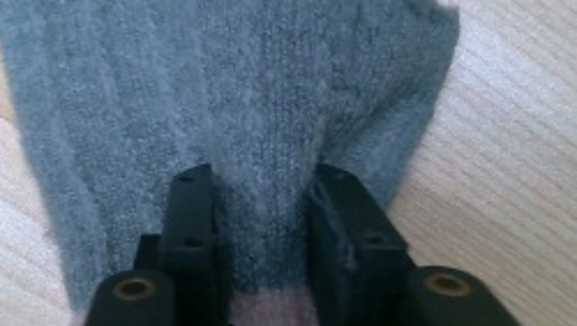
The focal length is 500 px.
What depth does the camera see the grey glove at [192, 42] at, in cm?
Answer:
9.4 cm
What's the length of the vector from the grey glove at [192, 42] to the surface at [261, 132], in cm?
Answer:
2.2 cm
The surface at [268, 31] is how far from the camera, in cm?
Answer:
9.3 cm
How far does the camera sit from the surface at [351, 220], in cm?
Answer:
8.1 cm
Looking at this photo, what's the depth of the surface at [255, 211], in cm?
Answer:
9.3 cm
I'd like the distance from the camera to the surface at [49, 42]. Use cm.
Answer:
9.1 cm
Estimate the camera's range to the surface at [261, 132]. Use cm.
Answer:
9.3 cm
